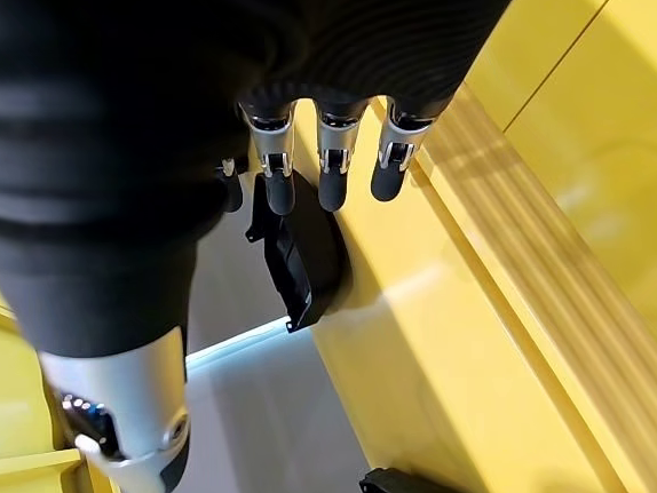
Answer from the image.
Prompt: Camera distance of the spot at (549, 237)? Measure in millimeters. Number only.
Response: 191

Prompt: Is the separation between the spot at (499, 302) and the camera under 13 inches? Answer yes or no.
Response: Yes

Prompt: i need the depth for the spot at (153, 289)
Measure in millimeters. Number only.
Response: 60

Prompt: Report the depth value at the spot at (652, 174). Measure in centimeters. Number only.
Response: 28.3

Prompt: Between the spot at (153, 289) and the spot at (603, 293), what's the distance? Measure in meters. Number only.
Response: 0.207

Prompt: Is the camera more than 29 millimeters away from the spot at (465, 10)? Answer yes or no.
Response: Yes

